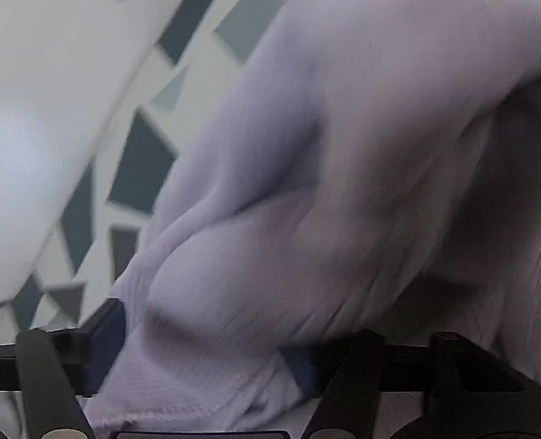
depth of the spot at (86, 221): 20.2 inches
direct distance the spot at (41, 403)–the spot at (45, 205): 22.7 inches
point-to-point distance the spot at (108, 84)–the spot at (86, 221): 6.7 inches
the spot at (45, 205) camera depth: 22.4 inches
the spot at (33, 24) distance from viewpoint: 16.5 inches
